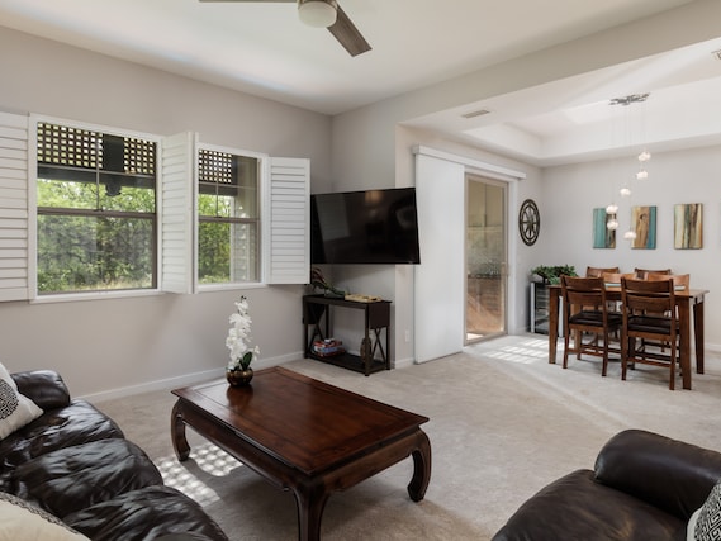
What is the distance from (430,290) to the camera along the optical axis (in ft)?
16.8

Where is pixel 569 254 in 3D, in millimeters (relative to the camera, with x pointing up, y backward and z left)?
(262, -7138, -3304)

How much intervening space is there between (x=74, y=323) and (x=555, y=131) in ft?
20.8

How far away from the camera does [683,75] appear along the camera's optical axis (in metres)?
3.57

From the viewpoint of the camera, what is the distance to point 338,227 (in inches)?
190

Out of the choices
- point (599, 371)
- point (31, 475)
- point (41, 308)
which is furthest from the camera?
point (599, 371)

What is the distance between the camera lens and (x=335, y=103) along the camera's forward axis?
4875 millimetres

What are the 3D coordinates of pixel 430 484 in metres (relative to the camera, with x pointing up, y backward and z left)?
(-1.17, -2.43, -0.38)

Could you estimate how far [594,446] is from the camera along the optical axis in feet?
9.56

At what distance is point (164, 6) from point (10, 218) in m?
1.86

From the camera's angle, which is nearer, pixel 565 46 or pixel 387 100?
pixel 565 46

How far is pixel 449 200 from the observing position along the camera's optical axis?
5.33 metres

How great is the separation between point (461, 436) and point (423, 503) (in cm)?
90

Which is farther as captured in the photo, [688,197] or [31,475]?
[688,197]

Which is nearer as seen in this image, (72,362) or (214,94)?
(72,362)

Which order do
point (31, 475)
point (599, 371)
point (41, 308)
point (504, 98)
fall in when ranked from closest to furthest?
point (31, 475)
point (41, 308)
point (504, 98)
point (599, 371)

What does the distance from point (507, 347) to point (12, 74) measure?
18.9ft

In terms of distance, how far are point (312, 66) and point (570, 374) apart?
12.8 feet

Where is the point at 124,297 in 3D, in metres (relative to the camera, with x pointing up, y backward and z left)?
(-0.23, -3.74, 2.03)

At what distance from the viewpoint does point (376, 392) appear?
13.0 feet

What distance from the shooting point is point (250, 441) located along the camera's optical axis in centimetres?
199

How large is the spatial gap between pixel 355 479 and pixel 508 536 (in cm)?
75

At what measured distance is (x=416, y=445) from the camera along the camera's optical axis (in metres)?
2.20
